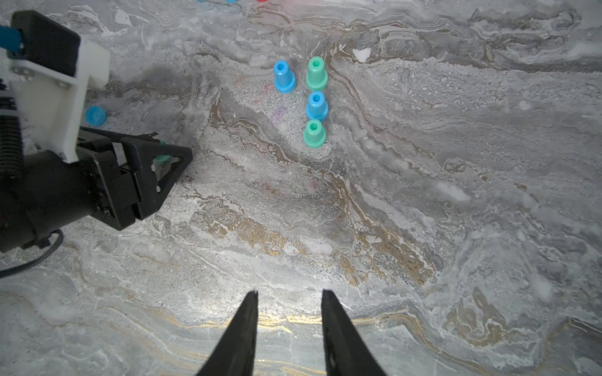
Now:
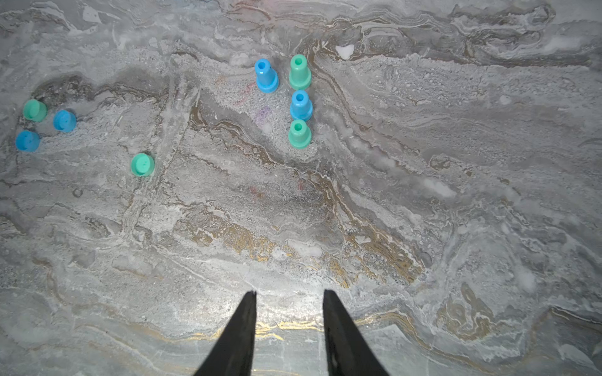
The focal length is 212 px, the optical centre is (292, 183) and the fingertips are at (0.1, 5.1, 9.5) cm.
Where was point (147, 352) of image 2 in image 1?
[162, 335]
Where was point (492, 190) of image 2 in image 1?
[508, 196]
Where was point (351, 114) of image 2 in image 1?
[366, 116]
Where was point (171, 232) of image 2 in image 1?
[189, 224]
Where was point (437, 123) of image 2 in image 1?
[452, 127]
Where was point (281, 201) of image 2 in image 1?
[294, 198]
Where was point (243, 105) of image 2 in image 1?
[261, 104]
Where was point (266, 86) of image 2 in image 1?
[283, 87]
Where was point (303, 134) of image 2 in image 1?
[318, 133]
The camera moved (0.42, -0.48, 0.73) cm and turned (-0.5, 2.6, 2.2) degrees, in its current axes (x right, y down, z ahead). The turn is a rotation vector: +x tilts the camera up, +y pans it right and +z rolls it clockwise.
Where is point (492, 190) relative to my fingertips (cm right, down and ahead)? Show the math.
Same point in image 1: (508, 196)
Lens distortion: small
Corrected for the turn = (508, 196) rotated by (0.5, -2.6, -2.2) degrees = (489, 186)
Parallax in y = 186 - 190 = -4 px, too small to triangulate
Depth ≈ 21.8 cm
Right of the camera = (x - centre x) * depth / focal length = (492 - 292) * 21.8 / 212 = 20.6 cm
Down from the camera = (y - centre y) * depth / focal length = (190 - 183) * 21.8 / 212 = 0.7 cm
From the fingertips = (right, down, depth) - fingertips = (20.6, 0.7, 21.8) - (0.1, 5.1, 9.5) = (20.5, -4.4, 12.3) cm
Would closing now pinch that exact spot? no
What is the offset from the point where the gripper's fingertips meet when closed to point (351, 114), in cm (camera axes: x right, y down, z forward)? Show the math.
Same point in image 1: (366, 116)
Lens distortion: small
Corrected for the turn = (366, 116) rotated by (0.5, -2.6, -2.2) degrees = (353, 112)
Parallax in x = 353 - 351 = 2 px, too small to triangulate
Depth ≈ 24.3 cm
Right of the camera ≈ 6.8 cm
Down from the camera ≈ -7.4 cm
From the fingertips = (right, down, depth) - fingertips = (6.8, -7.4, 24.3) - (0.1, 5.1, 9.5) = (6.7, -12.5, 14.8) cm
Would closing now pinch that exact spot? no
